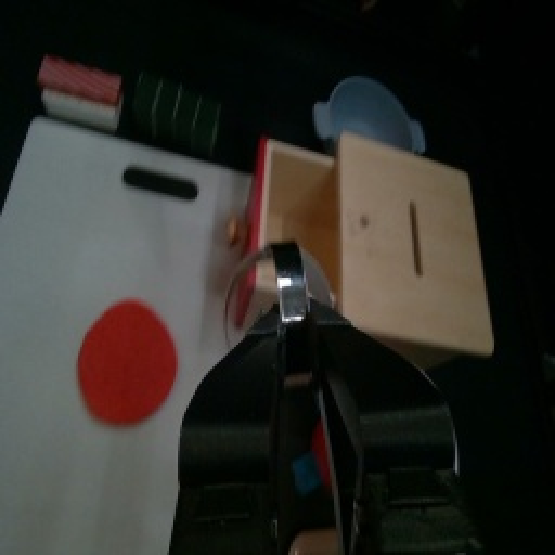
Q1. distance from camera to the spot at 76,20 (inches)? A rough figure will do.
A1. Approx. 17 in.

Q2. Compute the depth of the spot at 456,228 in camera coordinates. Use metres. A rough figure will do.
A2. Approx. 0.35 m.

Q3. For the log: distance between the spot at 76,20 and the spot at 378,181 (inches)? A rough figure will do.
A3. Approx. 16 in.

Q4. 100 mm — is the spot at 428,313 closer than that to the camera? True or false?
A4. False.

